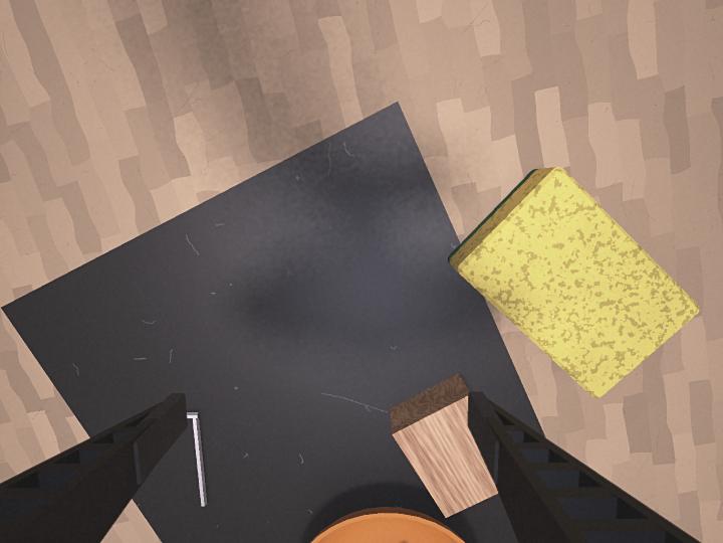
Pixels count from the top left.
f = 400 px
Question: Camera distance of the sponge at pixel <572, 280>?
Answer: Approximately 20.7 cm

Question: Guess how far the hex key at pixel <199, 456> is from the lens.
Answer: Approximately 26.7 cm

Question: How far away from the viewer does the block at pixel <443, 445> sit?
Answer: Approximately 23.4 cm

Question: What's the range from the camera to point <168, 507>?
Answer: Approximately 28.0 cm

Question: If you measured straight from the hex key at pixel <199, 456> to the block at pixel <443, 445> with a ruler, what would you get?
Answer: Approximately 16.0 cm

